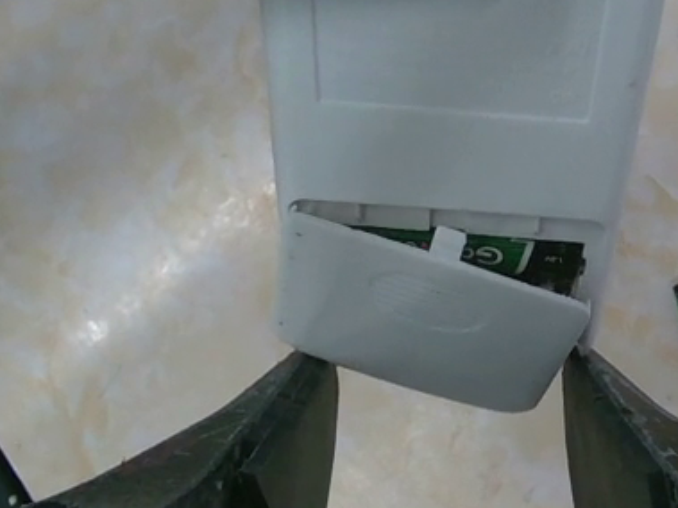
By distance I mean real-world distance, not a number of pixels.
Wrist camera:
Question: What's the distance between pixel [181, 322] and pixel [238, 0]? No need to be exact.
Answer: 0.16 m

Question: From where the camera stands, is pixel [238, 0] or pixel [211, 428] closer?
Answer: pixel [211, 428]

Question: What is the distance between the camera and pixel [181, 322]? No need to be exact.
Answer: 0.37 m

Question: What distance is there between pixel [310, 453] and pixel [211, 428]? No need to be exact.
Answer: 0.02 m

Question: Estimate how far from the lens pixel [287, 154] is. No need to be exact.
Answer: 0.11 m

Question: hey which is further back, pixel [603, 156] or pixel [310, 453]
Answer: pixel [310, 453]

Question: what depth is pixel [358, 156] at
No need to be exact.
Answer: 0.11 m

